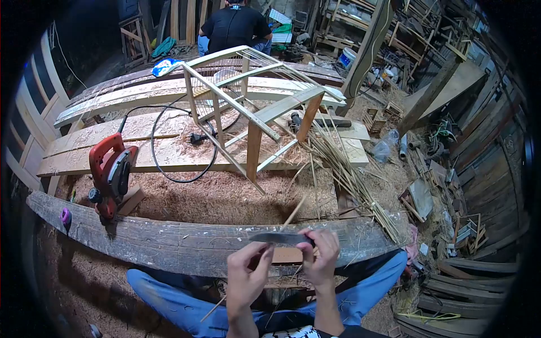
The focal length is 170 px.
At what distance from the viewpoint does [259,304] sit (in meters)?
0.483

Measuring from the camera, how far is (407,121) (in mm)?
1314

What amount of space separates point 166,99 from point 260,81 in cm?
43.0

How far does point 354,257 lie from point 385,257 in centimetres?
18.3

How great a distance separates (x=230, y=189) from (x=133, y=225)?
1.874ft

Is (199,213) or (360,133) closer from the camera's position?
(360,133)

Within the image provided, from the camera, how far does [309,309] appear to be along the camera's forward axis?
394mm

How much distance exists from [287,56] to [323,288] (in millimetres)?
2362

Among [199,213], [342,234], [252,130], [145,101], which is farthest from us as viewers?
[199,213]

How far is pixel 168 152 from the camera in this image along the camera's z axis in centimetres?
48.1

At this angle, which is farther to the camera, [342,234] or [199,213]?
[199,213]

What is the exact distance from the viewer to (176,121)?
0.533 m

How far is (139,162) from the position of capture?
17.54 inches

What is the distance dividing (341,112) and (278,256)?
1176 millimetres

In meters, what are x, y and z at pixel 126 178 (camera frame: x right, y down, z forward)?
(-0.421, 0.021, 0.370)

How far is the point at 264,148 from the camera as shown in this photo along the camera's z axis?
0.532 meters

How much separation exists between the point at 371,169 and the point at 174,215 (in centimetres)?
147.2

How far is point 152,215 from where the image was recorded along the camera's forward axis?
0.696m

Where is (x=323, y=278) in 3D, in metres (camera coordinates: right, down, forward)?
(0.101, 0.208, 0.280)

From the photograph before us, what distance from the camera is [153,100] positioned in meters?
0.591

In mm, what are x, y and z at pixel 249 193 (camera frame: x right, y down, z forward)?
(-116, 114, 896)

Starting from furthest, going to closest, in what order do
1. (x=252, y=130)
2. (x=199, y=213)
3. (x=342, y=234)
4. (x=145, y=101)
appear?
(x=199, y=213) → (x=145, y=101) → (x=342, y=234) → (x=252, y=130)
